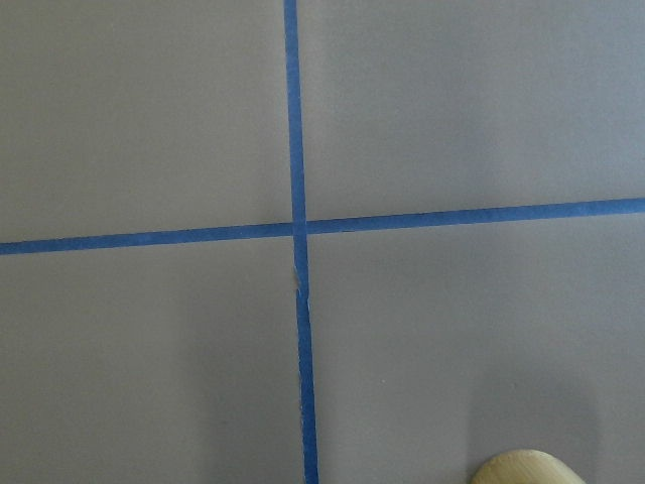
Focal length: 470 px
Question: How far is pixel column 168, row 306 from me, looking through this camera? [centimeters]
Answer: 35.2 cm or so.

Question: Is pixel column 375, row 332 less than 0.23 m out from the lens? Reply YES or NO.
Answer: NO

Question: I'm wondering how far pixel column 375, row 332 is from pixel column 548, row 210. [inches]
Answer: They're about 6.0 in apart.

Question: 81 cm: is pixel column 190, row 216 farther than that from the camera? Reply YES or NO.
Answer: NO

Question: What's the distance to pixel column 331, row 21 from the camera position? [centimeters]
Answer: It's roughly 36.0 cm from the lens.

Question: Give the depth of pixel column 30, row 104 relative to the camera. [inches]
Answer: Close to 14.8 in.

